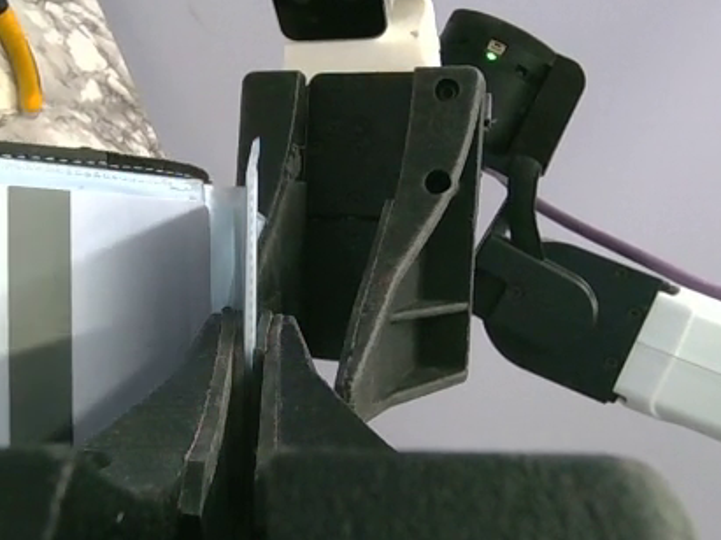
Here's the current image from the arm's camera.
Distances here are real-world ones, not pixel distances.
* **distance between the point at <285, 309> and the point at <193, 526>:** 0.162 metres
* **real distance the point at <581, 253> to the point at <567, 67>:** 0.079 metres
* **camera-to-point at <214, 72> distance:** 0.640 metres
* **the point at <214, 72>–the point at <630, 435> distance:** 0.493 metres
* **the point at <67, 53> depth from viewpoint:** 0.514 metres
